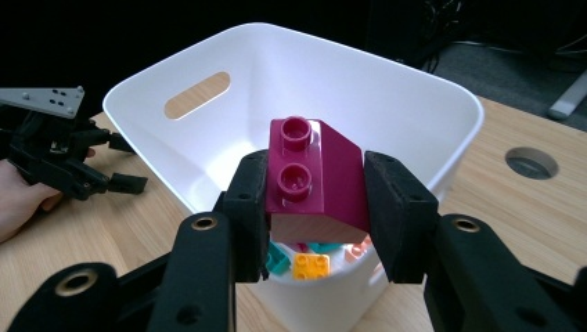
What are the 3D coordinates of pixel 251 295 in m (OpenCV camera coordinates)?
(-0.037, 0.117, 0.271)

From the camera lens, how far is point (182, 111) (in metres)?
0.50

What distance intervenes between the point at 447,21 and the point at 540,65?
498 mm

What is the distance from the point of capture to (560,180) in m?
0.31

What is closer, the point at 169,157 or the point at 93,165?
the point at 169,157

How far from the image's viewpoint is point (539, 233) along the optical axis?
0.28 metres

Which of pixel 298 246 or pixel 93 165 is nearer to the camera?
pixel 298 246

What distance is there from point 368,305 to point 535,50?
169.3cm

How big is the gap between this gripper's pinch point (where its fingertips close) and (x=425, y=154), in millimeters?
174

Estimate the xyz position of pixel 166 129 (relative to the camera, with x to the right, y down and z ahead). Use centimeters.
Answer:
(-13.2, -3.8, 31.6)

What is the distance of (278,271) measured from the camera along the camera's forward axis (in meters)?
0.27

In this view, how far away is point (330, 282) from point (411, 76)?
16.8 cm

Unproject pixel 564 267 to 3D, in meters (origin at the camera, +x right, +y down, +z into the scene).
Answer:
(0.230, 0.086, 0.253)

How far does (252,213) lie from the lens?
0.07m

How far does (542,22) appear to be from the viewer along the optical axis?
128.0cm

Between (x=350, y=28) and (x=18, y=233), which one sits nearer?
(x=18, y=233)

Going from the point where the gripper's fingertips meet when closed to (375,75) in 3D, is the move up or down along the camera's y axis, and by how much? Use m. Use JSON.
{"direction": "up", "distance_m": 0.081}

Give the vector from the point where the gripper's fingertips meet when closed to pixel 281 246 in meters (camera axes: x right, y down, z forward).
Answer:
(-0.019, 0.073, 0.181)

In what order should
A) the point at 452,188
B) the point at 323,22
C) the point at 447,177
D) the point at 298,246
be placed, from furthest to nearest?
1. the point at 323,22
2. the point at 452,188
3. the point at 298,246
4. the point at 447,177

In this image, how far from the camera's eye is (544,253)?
26.3cm

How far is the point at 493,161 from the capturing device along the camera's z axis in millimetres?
339

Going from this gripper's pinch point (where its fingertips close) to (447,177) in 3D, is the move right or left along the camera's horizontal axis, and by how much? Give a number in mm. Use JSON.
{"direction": "right", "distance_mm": 82}

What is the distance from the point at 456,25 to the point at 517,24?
0.27 m

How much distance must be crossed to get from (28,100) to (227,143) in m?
0.20

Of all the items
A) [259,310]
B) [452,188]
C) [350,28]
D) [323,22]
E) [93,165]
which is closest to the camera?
[259,310]

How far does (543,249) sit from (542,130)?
0.17m

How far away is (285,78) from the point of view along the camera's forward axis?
0.34m
